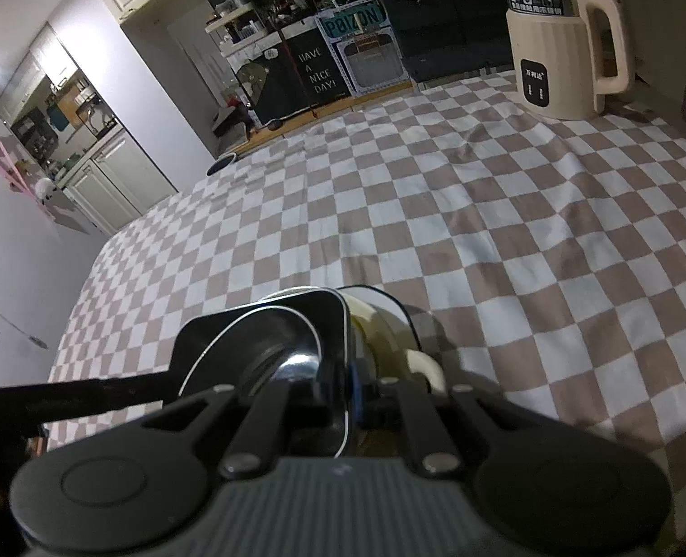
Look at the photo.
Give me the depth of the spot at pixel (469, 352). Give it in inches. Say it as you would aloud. nine inches
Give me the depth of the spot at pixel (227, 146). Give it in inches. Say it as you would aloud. eighty-three inches
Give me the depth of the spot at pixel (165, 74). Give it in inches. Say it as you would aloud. sixty-four inches
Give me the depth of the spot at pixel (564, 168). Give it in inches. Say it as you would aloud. twelve inches
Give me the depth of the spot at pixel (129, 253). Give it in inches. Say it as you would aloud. twenty-four inches
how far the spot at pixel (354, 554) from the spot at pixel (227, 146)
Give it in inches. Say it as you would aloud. ninety-five inches
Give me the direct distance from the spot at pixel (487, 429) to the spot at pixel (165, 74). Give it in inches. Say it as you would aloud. ninety-three inches
